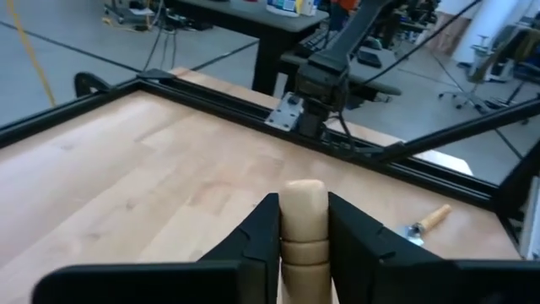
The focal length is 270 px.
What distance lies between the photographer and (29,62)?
95.57 inches

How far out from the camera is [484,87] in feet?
13.841

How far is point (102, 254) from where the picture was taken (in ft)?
0.893

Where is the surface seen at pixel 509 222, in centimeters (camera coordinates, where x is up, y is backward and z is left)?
(-11.6, -45.7, -40.2)

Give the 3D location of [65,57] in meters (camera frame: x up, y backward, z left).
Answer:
(0.964, -2.673, 2.050)

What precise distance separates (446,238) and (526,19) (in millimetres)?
5777

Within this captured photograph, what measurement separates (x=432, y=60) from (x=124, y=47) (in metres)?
5.385

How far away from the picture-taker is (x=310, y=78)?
464 mm

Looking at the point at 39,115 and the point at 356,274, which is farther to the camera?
the point at 39,115

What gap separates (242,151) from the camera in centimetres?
46.9

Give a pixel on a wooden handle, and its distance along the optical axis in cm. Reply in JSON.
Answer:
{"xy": [303, 227], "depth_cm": 8.7}

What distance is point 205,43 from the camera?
380.9cm

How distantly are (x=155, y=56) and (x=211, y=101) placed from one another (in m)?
3.014

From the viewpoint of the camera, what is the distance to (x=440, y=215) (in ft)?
1.375

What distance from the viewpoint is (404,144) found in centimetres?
47.9

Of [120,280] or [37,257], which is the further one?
[37,257]

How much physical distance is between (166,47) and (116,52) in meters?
0.590

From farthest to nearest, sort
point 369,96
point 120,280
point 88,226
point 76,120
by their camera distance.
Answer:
point 369,96
point 76,120
point 88,226
point 120,280
